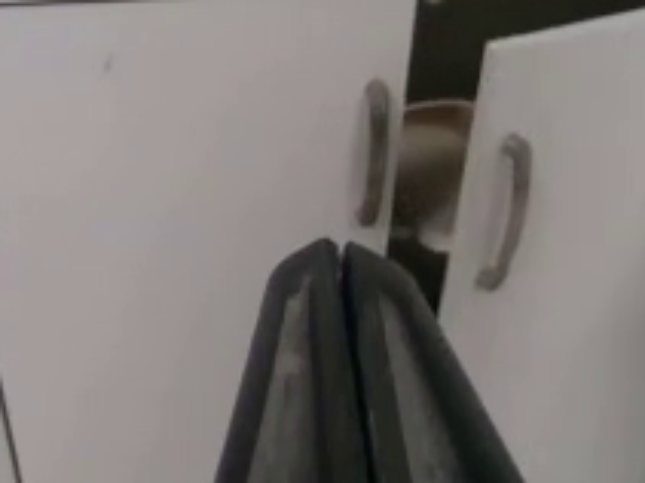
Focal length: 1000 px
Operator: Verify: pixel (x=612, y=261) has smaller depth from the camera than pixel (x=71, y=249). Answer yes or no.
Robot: no
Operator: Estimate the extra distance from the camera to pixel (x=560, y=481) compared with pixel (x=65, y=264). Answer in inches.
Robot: 9.4
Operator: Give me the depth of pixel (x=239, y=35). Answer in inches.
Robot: 20.5
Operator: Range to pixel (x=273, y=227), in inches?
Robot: 23.3
